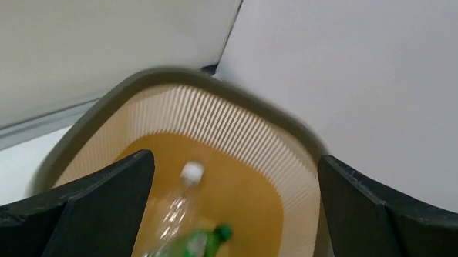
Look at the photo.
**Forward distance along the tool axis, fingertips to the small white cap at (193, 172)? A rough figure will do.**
Roughly 15 cm ahead of the tips.

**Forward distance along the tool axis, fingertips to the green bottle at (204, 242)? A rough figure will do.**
Roughly 8 cm ahead of the tips.

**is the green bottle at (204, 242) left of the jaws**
Yes

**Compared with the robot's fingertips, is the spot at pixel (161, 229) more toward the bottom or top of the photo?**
The spot at pixel (161, 229) is nearer the bottom of the photo than the robot's fingertips.

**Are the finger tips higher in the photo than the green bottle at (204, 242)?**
Yes.

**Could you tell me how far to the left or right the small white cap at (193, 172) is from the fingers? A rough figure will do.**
Best guess: 7 cm left.

